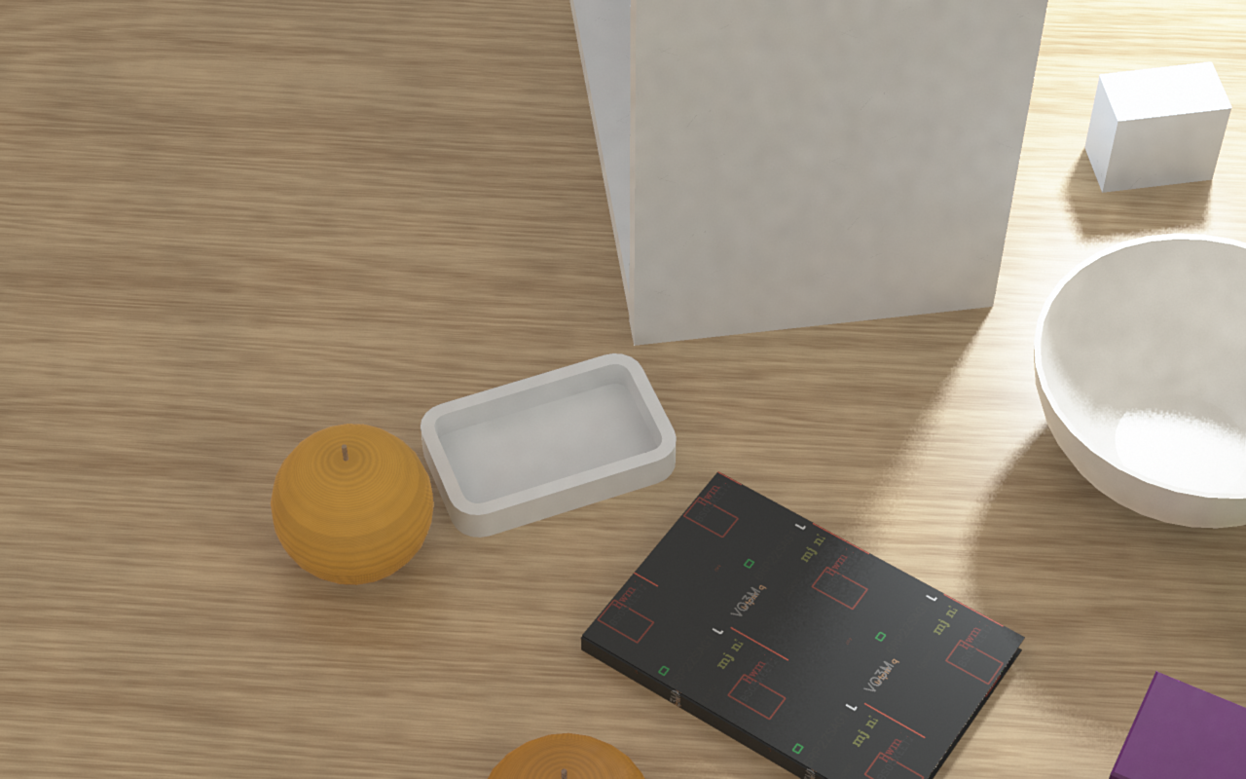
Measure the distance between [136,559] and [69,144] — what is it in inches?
12.03

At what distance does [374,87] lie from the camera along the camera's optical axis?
1.472 metres

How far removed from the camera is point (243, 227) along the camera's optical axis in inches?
55.12

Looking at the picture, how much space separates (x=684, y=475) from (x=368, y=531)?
0.604 ft

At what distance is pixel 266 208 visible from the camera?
4.623 feet

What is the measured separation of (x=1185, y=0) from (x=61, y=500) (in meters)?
0.746

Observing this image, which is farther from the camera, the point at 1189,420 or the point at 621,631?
the point at 1189,420

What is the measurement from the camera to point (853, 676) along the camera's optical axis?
1.197 meters

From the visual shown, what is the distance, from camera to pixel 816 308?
52.85 inches

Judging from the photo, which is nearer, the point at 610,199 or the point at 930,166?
the point at 930,166

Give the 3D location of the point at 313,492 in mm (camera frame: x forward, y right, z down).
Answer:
(1196, -150, 50)

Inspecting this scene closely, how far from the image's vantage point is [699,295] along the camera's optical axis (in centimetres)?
132.0

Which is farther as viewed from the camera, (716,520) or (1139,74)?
(1139,74)

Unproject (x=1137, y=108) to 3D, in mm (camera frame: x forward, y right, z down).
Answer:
(1378, 289, -158)

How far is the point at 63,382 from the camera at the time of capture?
1329mm

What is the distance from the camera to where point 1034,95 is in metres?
1.467

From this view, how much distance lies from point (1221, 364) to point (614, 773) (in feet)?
1.428
